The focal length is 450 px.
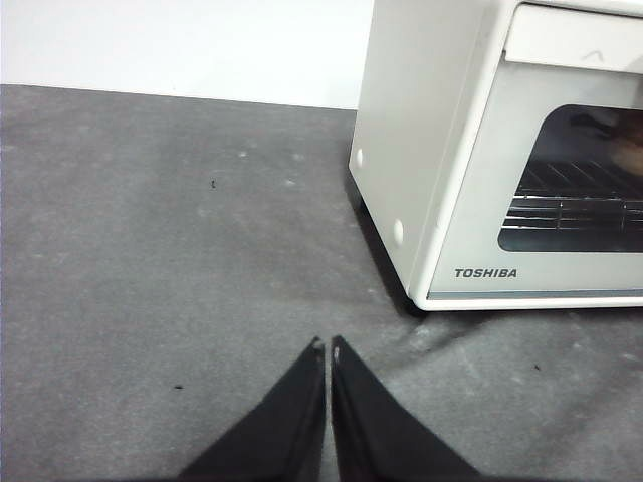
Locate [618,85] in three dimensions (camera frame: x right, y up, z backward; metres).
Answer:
(0.139, 0.075, -0.220)

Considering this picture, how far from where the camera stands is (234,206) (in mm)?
419

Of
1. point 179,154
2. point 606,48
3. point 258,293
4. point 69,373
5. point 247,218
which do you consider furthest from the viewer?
point 179,154

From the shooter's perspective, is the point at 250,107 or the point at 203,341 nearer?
the point at 203,341

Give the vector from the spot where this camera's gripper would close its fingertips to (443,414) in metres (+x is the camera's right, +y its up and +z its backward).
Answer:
(0.062, -0.065, -0.129)

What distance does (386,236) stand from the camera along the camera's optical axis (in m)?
0.333

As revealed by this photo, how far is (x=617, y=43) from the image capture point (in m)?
0.207

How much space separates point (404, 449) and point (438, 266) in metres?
0.207

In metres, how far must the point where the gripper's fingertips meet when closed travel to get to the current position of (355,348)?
0.167

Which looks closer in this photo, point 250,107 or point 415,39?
point 415,39

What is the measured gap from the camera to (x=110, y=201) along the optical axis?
0.399 meters

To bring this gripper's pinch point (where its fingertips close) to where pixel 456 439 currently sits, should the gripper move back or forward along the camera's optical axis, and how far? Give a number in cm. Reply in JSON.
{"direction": "forward", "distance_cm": 11.6}

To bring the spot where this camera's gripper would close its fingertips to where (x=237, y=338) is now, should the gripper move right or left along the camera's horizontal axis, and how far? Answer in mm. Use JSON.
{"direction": "left", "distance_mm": 57}

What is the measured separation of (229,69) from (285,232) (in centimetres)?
36.9

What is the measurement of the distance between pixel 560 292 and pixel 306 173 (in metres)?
0.286

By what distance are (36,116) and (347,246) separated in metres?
0.421

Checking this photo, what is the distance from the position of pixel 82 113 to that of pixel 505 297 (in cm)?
53.1

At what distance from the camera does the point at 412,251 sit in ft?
0.930

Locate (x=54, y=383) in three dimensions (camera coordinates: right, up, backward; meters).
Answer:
(-0.144, -0.074, -0.240)

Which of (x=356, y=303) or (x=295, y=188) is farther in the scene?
(x=295, y=188)

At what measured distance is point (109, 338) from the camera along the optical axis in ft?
0.883

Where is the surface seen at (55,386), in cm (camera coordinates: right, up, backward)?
(-14.2, -7.5, -23.8)

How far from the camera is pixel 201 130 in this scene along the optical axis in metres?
0.567

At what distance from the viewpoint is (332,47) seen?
0.654m

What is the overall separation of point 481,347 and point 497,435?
0.065 metres

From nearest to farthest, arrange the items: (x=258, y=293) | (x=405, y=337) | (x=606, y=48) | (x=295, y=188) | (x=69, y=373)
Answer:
1. (x=606, y=48)
2. (x=69, y=373)
3. (x=405, y=337)
4. (x=258, y=293)
5. (x=295, y=188)

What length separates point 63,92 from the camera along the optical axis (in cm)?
61.8
